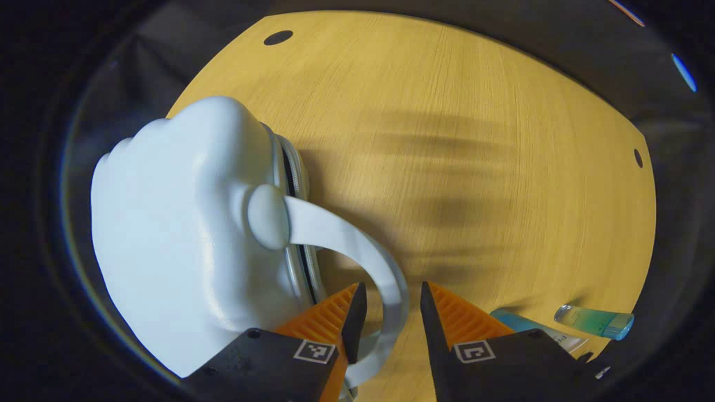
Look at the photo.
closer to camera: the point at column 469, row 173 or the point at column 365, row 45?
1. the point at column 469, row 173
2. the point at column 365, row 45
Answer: 1.
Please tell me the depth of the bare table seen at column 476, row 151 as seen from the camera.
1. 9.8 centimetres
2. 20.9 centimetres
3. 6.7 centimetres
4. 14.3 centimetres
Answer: 2.
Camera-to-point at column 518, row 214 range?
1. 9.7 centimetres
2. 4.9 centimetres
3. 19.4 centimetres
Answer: 3.
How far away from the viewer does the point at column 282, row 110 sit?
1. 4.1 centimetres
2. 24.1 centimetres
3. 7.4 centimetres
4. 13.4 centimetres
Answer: 2.
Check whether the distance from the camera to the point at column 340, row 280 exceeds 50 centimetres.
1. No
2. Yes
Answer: 1.
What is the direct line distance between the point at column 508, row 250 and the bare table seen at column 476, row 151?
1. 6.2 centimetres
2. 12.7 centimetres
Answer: 2.
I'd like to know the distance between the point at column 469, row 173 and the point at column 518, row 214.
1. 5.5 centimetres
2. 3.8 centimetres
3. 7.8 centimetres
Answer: 3.
